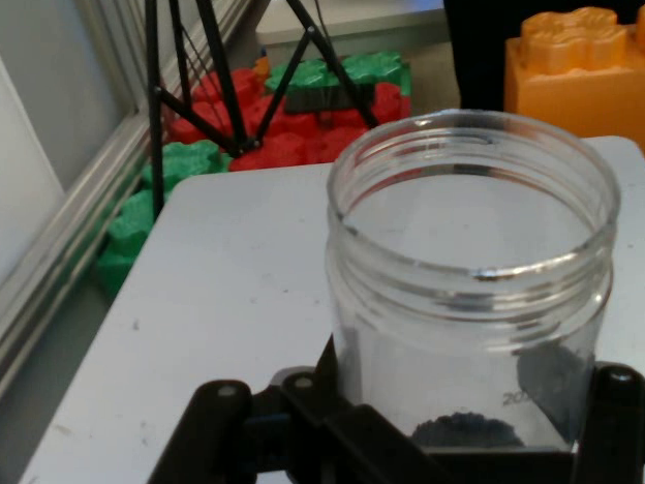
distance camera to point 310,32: 89.9 cm
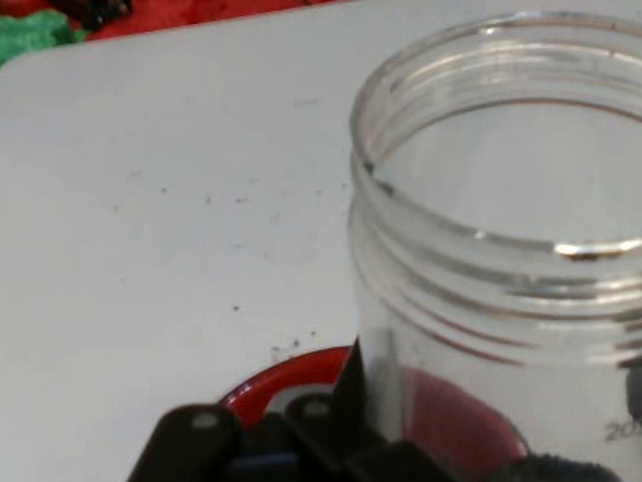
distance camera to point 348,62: 73.9 cm
